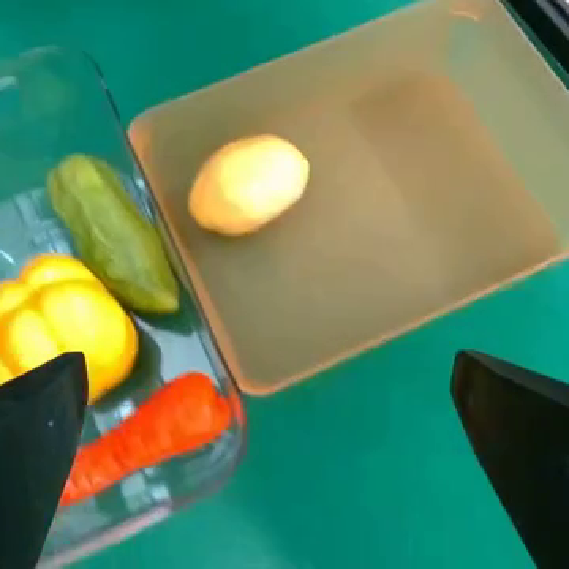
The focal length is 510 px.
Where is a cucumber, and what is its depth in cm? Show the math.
Location: (111, 237)
Edges: (60, 161), (168, 313)
Size in the image = sqrt((168 - 60)**2 + (313 - 161)**2) = 186 px
Physical size ~ 11.9 cm
Depth = focal length * physical size / size in the image = 510 * 11.9 / 186 = 32.6 cm
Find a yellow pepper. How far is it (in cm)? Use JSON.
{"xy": [57, 323], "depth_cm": 26.1}
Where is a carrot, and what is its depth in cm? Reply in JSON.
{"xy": [166, 427], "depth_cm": 28.7}
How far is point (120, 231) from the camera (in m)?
0.308
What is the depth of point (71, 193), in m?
0.316
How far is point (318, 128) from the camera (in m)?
0.378
